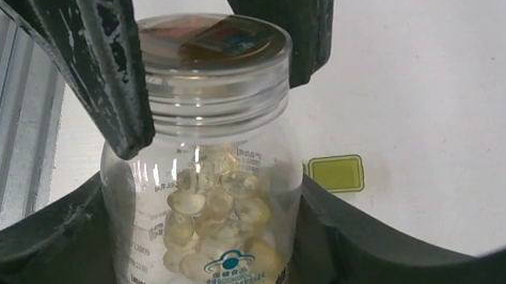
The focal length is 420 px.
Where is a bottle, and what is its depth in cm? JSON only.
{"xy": [202, 207], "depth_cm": 8.7}
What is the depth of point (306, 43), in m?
0.09
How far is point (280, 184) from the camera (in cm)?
9.3
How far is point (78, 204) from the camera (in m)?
0.10
